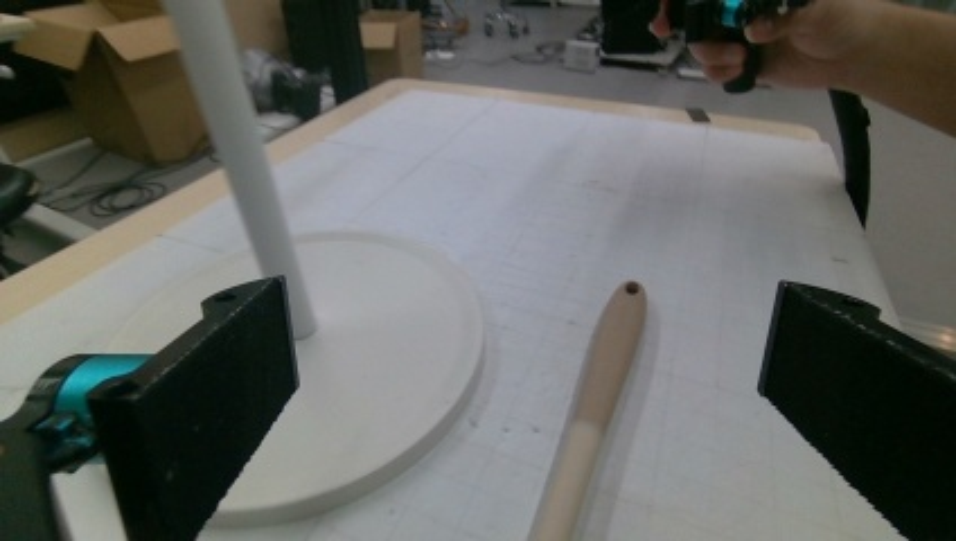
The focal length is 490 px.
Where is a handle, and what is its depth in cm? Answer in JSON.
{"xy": [616, 336], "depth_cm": 26.6}
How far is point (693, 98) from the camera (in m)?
2.430
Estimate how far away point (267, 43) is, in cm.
269.4
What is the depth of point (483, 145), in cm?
51.4
